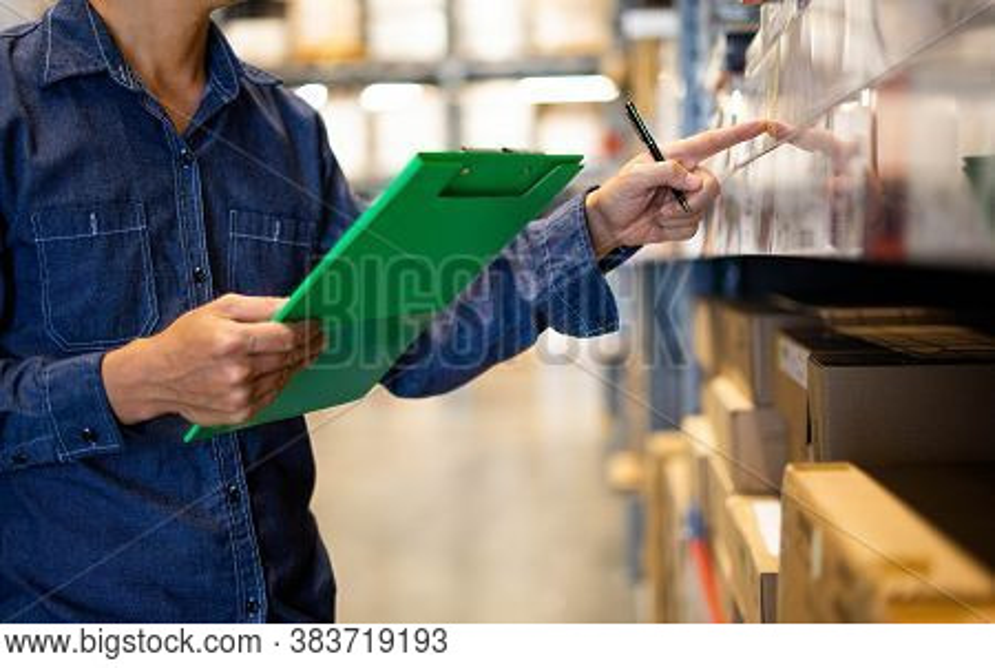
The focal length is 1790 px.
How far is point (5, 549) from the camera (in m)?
1.52
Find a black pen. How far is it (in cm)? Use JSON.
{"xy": [653, 147], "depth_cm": 149.2}
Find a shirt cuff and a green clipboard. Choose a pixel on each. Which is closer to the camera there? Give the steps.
Shirt cuff: at (575, 275), depth ~ 159.1 cm
Green clipboard: at (410, 266), depth ~ 142.9 cm
Depths: 142.9 < 159.1
Closer: green clipboard
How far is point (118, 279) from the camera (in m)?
1.50
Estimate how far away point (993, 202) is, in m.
1.05
